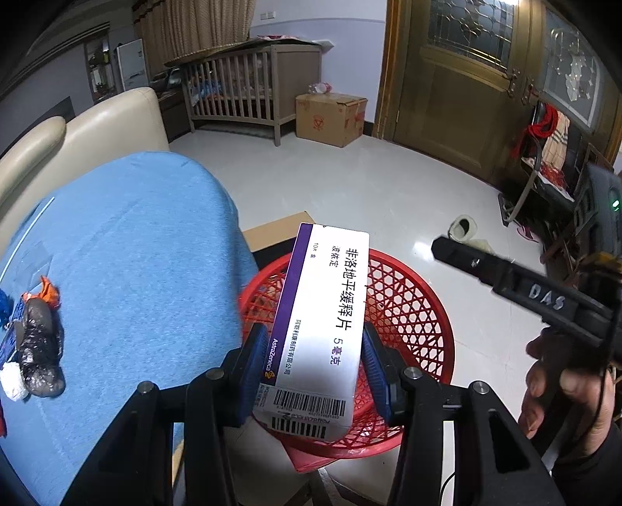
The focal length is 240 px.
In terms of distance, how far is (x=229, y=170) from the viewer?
1529mm

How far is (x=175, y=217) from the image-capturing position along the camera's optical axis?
0.268 meters

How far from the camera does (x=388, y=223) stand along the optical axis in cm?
119.6

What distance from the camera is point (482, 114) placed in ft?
3.937

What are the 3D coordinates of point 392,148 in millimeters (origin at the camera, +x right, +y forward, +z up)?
(719, 1806, 1016)

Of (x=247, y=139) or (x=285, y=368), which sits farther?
(x=247, y=139)

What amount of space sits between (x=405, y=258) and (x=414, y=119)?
1.400m

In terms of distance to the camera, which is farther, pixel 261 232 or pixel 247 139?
pixel 247 139

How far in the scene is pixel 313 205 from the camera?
1269 mm

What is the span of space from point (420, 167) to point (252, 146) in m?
1.375

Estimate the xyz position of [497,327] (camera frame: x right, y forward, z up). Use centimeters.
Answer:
(85.2, 80.5, -28.3)

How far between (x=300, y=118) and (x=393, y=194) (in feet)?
3.419

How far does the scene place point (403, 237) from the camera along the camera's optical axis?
3.709 feet

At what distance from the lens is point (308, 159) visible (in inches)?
63.71

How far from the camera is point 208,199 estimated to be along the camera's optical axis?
0.951 ft

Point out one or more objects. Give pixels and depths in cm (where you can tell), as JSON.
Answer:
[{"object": "white wad", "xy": [12, 385]}, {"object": "crib", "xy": [241, 93], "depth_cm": 155.4}, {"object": "dark crumpled wrapper", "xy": [39, 350]}, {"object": "red mesh basket", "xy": [412, 304]}, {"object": "blue tablecloth", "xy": [136, 273], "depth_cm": 21.3}, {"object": "cardboard carton", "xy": [331, 119], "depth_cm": 159.3}]

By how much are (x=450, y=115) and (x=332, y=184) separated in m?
1.219

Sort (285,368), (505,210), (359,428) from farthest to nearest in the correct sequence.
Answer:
(505,210) → (359,428) → (285,368)
